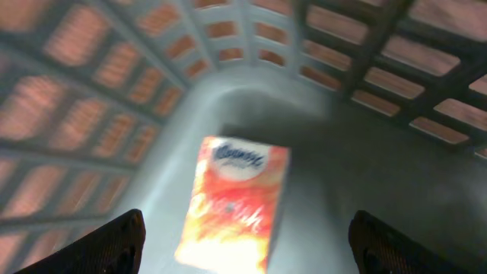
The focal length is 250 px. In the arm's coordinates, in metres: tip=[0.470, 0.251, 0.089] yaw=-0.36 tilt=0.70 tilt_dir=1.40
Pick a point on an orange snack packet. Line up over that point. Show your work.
Orange snack packet: pixel (242, 166)
Going straight down, the gripper lands at: (254, 216)
Error right in the picture ≈ -0.007 m
Error up in the picture ≈ 0.026 m
Picture right, in the arm's axes = (cos(yaw), sin(yaw)) = (cos(-0.36), sin(-0.36)) = (0.936, -0.352)
Picture up, in the arm's axes = (-sin(yaw), cos(yaw)) = (0.352, 0.936)
Move = error right · picture right + error up · picture up = -0.007 · (0.936, -0.352) + 0.026 · (0.352, 0.936) = (0.003, 0.027) m
Target = tip + move = (0.470, 0.251) + (0.003, 0.027) = (0.473, 0.278) m
Length of the move = √(0.003² + 0.027²) = 0.027 m
Lined up before the move (within 0.02 m)? 0.027 ≥ 0.02, so no
